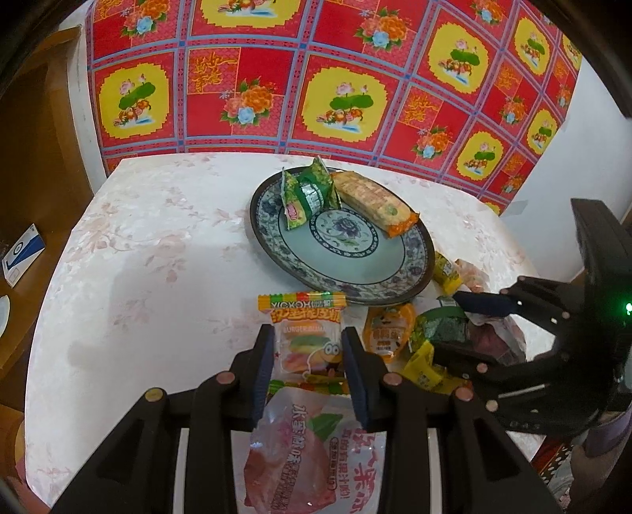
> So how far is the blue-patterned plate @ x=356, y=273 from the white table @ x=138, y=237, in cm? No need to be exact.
The distance is about 19 centimetres.
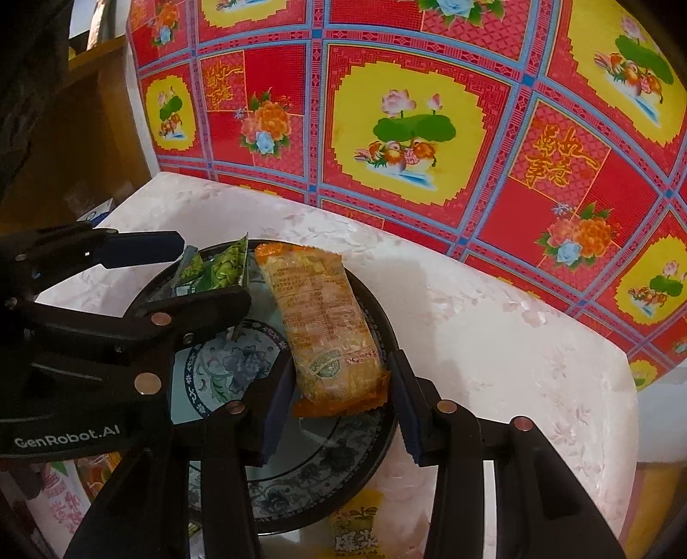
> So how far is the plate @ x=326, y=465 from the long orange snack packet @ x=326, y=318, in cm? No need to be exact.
The distance is about 7 centimetres.
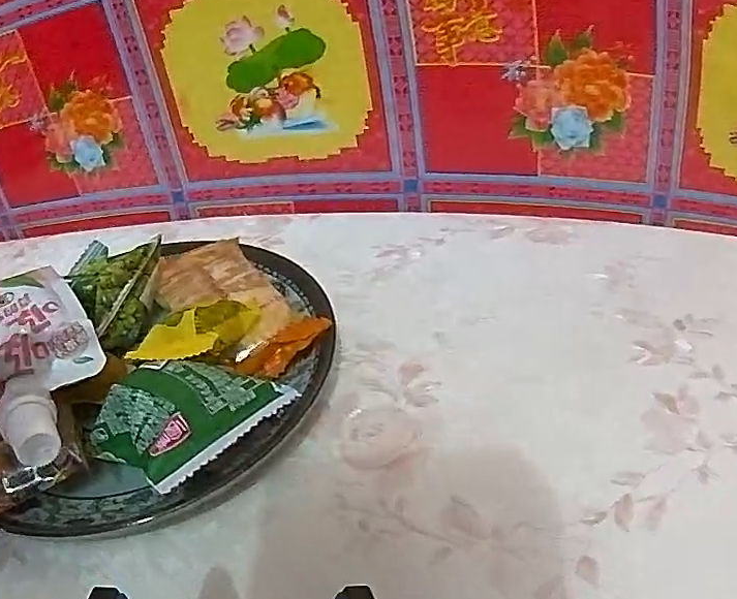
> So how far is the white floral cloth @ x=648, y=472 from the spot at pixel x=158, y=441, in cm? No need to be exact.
The distance is about 16 centimetres.
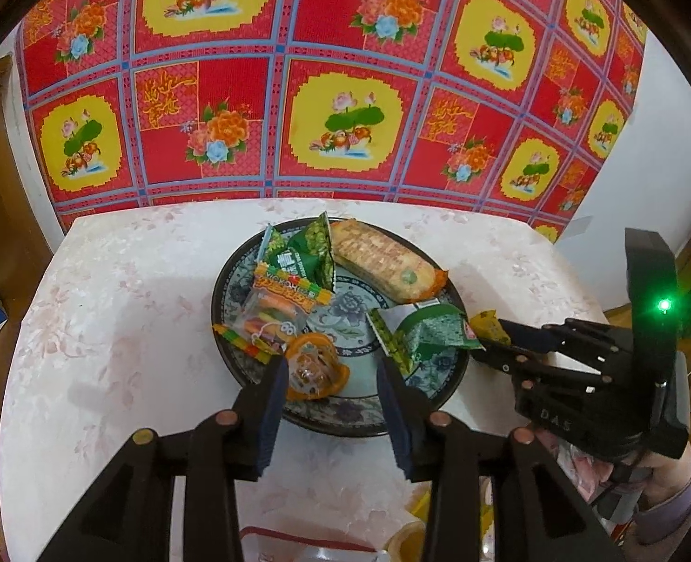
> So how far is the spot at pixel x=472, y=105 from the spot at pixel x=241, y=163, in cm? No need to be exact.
The distance is about 27 centimetres.
